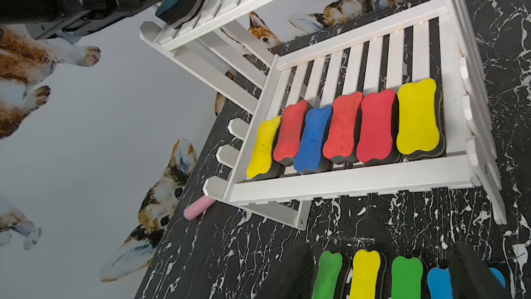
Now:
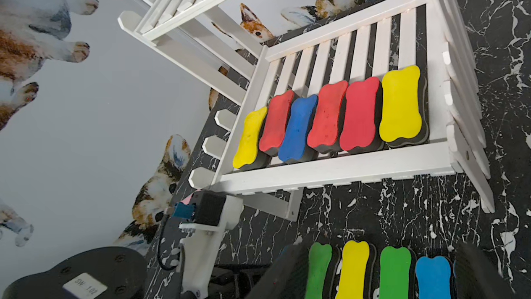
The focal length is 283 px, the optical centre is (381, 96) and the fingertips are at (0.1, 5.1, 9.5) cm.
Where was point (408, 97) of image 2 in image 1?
[425, 110]
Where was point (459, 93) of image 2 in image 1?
[475, 107]
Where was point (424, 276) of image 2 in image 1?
[436, 287]
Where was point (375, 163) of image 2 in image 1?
[392, 175]
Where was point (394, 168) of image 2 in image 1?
[412, 180]
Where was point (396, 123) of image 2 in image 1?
[413, 135]
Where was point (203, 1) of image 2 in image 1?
[224, 14]
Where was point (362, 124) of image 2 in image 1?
[379, 136]
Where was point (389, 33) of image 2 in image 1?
[402, 45]
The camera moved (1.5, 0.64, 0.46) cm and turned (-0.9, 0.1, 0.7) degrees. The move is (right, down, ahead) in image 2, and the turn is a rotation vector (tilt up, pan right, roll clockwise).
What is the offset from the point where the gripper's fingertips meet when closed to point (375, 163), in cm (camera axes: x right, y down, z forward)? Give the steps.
Same point in image 1: (392, 175)
Lens distortion: small
Corrected for the turn = (392, 175) rotated by (0.9, -0.1, -0.7) degrees = (392, 170)
Disparity in x = 392 - 375 = 17 px
Pixels from centre = 392 - 381 = 11 px
Depth = (focal length · move right - pixels from centre · move ahead) / disparity = (283 · 1.5 - 11 · 0.46) / 17 = (424.5 - 5.06) / 17 = 419.44 / 17 = 24.7 cm
Right of the camera ≈ -0.6 cm
Down from the camera ≈ 5.4 cm
From the fingertips = (right, down, depth) - fingertips = (-0.6, 5.4, 24.7) - (0.1, 5.1, 9.5) = (-0.7, 0.3, 15.2) cm
Would closing now pinch that exact spot? no
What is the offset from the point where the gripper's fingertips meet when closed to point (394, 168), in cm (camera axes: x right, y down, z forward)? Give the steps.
Same point in image 1: (412, 180)
Lens distortion: small
Corrected for the turn = (412, 180) rotated by (0.9, -0.1, -0.7) degrees = (412, 175)
Disparity in x = 412 - 394 = 18 px
Pixels from centre = 412 - 381 = 31 px
Depth = (focal length · move right - pixels from centre · move ahead) / disparity = (283 · 1.5 - 31 · 0.46) / 18 = (424.5 - 14.26) / 18 = 410.24 / 18 = 22.8 cm
Right of the camera ≈ 1.0 cm
Down from the camera ≈ 5.4 cm
From the fingertips = (right, down, depth) - fingertips = (1.0, 5.4, 22.8) - (0.1, 5.1, 9.5) = (0.9, 0.3, 13.3) cm
Would closing now pinch that exact spot? no
